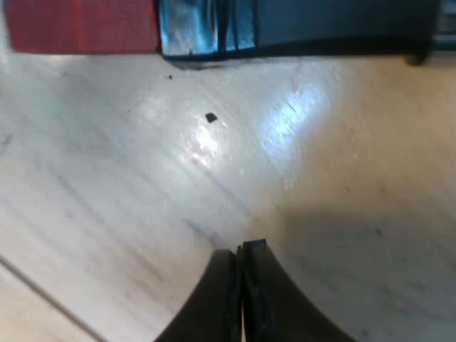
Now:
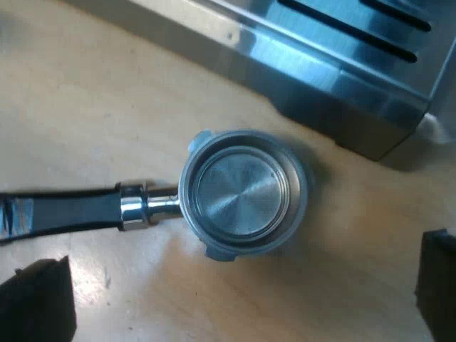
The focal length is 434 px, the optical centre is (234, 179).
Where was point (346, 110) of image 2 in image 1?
out of view
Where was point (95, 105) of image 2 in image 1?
out of view
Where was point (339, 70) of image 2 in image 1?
out of view
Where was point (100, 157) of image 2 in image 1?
out of view
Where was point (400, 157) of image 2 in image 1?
out of view
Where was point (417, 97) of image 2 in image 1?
out of view
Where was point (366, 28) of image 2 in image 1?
out of view
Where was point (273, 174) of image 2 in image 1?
out of view
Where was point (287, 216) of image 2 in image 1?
out of view
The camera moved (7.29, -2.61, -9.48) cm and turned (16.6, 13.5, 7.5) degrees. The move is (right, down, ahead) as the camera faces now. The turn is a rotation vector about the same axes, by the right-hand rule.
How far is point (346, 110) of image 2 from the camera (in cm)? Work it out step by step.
In image 1: out of view, so can't triangulate
Depth ≈ 20.1 cm
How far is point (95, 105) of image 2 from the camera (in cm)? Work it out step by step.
In image 1: out of view, so can't triangulate
Depth ≈ 24.6 cm
